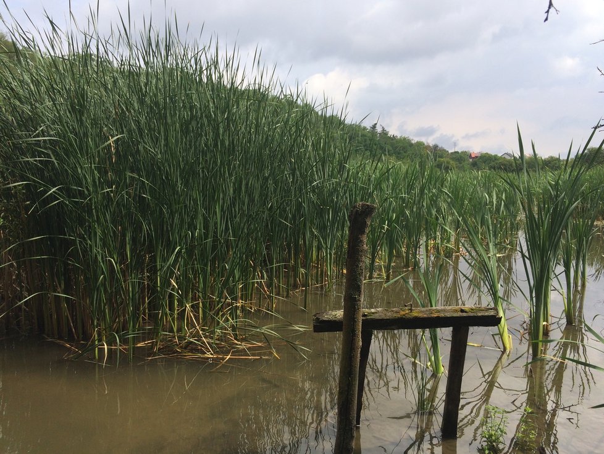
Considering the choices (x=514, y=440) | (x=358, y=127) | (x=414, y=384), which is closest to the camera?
(x=514, y=440)

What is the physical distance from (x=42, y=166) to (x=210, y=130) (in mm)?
1122

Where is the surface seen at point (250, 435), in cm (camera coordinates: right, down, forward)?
(-27, 107, 253)

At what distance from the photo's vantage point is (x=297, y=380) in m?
3.15

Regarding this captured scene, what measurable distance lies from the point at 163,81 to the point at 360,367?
2288mm

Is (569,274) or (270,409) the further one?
(569,274)

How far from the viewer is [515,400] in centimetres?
291

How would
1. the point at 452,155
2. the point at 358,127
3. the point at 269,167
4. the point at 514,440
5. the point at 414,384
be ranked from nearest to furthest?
the point at 514,440
the point at 414,384
the point at 269,167
the point at 358,127
the point at 452,155

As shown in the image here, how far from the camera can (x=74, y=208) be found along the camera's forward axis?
3.18 m

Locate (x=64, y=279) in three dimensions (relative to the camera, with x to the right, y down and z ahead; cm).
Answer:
(-171, 38, 353)

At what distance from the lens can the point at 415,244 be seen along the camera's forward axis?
537cm

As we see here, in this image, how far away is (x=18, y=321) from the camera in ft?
13.3

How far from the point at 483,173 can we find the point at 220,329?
675 centimetres

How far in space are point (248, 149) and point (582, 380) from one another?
2784 mm

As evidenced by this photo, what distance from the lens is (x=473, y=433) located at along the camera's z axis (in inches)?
99.7

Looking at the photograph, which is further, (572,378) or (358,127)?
(358,127)

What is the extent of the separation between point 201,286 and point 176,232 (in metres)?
0.45

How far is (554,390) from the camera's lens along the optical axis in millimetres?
3055

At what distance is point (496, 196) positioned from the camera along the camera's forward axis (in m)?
7.56

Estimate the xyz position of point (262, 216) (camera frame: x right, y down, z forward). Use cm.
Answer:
(-31, -8, 380)

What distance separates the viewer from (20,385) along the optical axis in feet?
10.2

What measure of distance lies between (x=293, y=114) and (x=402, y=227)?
6.49 ft

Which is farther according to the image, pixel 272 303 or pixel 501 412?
pixel 272 303
